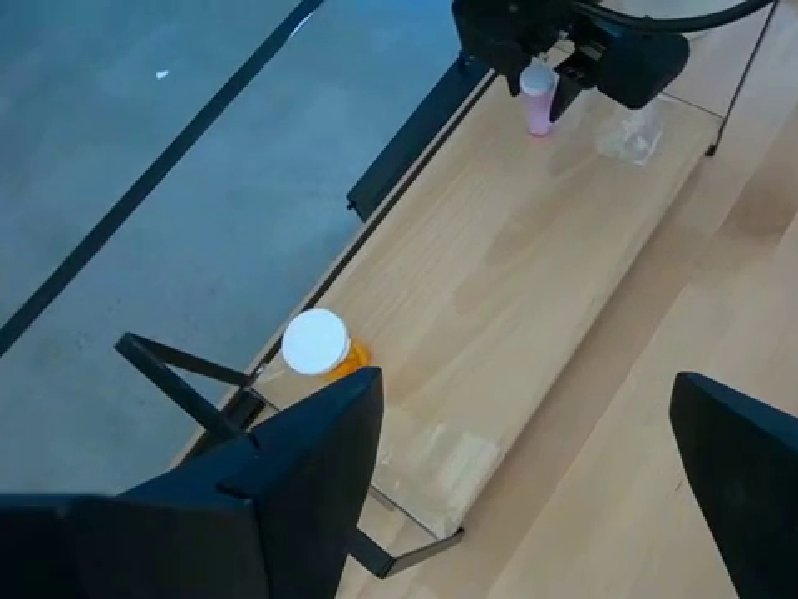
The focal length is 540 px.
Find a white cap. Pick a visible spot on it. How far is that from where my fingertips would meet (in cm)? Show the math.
Where the fingertips would meet: at (530, 400), depth ≈ 11.0 cm
White cap: at (315, 346), depth ≈ 36.5 cm
Forward = object depth − fingertip depth = 36.5 − 11.0 = 25.5 cm
Right of the fingertips ≈ -12.2 cm
Down from the fingertips ≈ 0.9 cm
Straight-line distance = √(forward² + right² + down²) = √(25.5² + (-12.2)² + 0.9²) = 28.3 cm
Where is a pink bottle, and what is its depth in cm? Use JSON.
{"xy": [539, 127], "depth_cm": 45.8}
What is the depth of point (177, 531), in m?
0.046
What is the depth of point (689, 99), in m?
0.515
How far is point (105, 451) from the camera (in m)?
1.382
